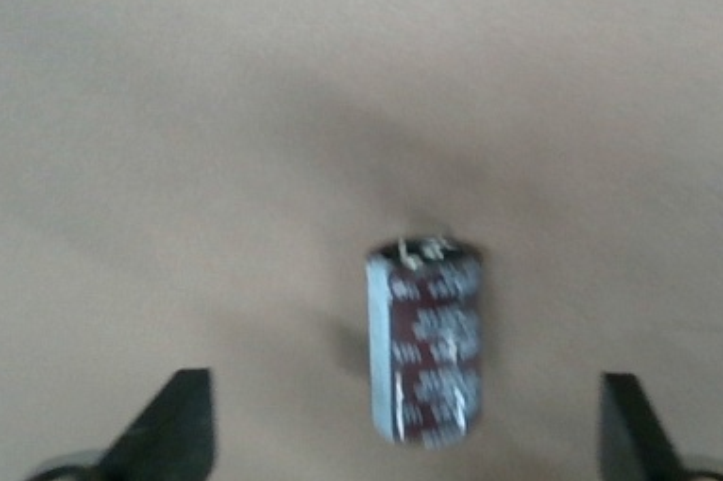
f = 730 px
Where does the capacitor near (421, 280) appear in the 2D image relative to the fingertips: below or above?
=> Above.
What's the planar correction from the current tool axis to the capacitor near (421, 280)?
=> Right by 0.1 inches, then up by 1.0 inches.
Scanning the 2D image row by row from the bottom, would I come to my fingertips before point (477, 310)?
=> Yes.
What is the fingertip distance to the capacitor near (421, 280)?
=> Roughly 1.3 inches.
